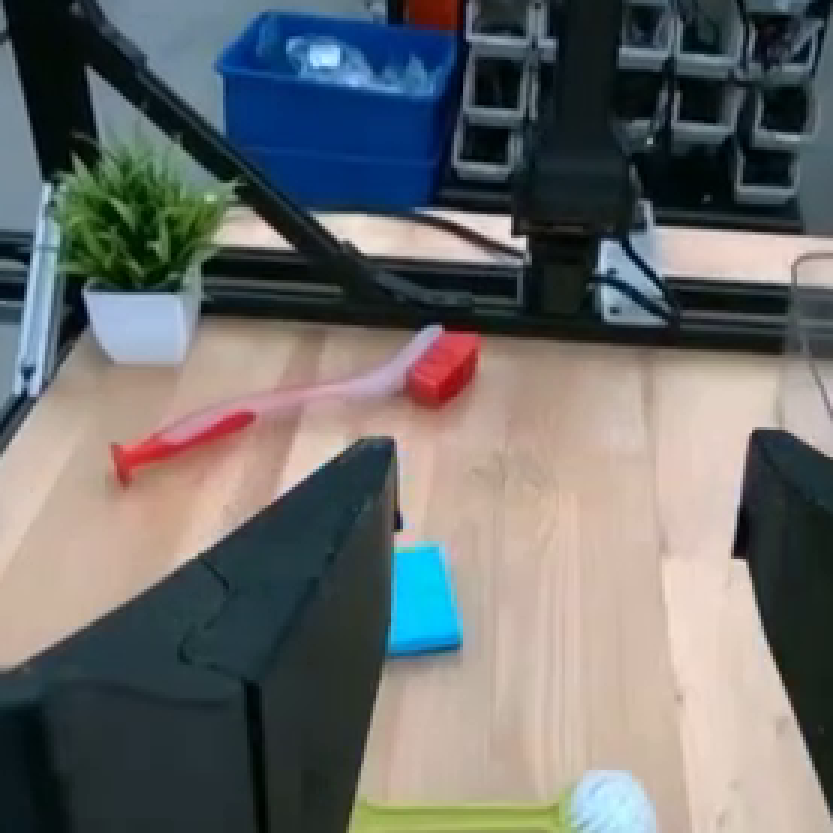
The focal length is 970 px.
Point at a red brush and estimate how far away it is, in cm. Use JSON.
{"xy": [425, 374], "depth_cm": 67.5}
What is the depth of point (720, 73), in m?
2.284
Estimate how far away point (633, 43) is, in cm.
227.0
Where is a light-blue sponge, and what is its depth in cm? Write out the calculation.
Pixel: (425, 630)
Edges: (424, 545), (424, 651)
Size in the image = 651 - 545 = 106 px
Real size ≈ 6.0 cm
Distance from the camera = focal length × real size / size in the image = 970 × 6.0 / 106 = 54.9 cm
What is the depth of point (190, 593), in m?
0.068
